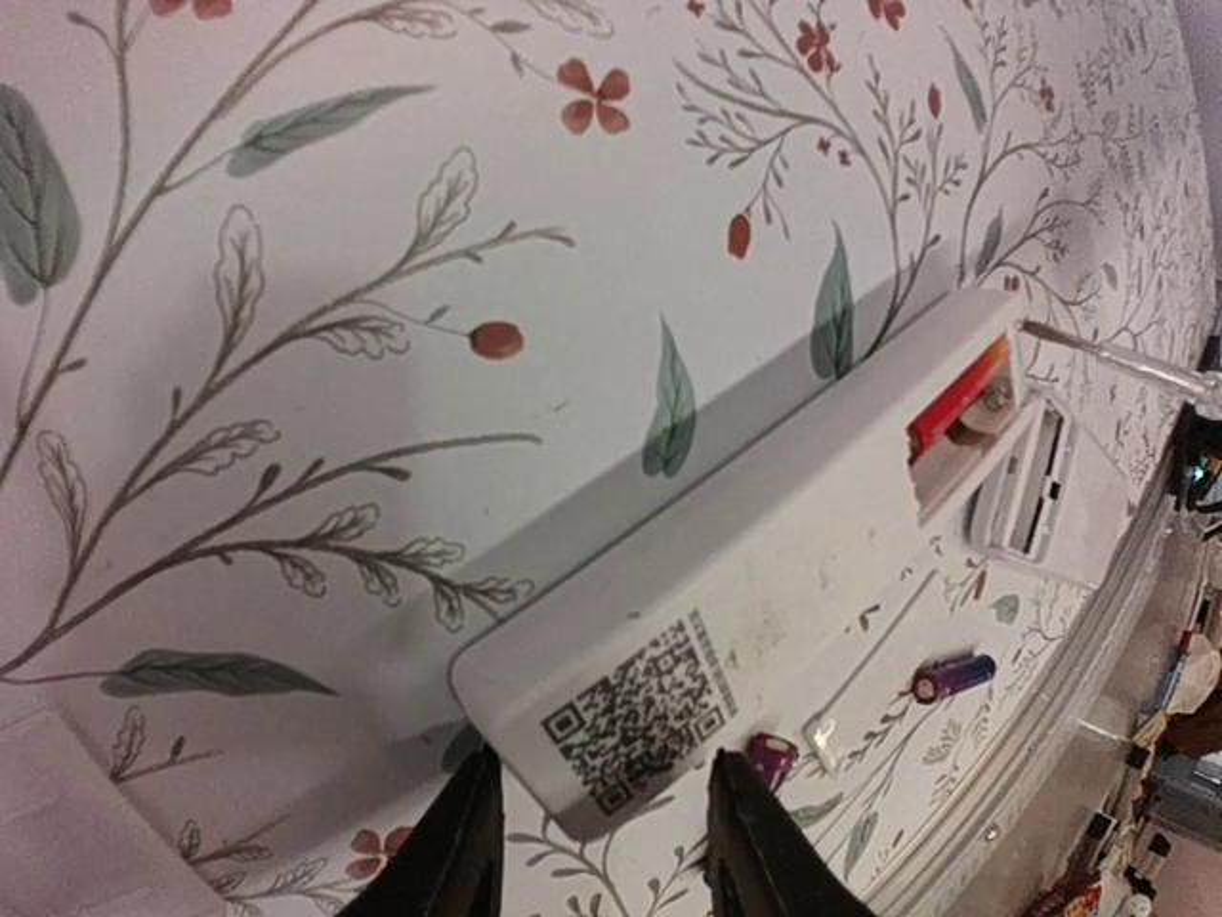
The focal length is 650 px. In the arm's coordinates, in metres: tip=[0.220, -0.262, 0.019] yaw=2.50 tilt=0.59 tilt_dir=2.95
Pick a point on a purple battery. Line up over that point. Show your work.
Purple battery: pixel (944, 679)
Going straight down, the gripper lands at: (607, 779)
Gap right in the image: about 0.125 m
Gap up in the image: about -0.033 m, ignoring height (the point only appears above the landing spot because of the viewpoint)
Image right, in the arm's axes = (cos(yaw), sin(yaw)) = (cos(2.50), sin(2.50)) = (-0.801, 0.598)
Image up, in the arm's axes = (-sin(yaw), cos(yaw)) = (-0.598, -0.801)
Move = gap right * image right + gap up * image up = 0.125 * (-0.801, 0.598) + (-0.033) * (-0.598, -0.801) = (-0.080, 0.101) m
Goal = tip + move = (0.220, -0.262) + (-0.080, 0.101) = (0.140, -0.161) m
Distance to move = sqrt((-0.080)^2 + 0.101^2) = 0.129 m
Lined up already (within 0.02 m)? 0.129 >= 0.02, so no
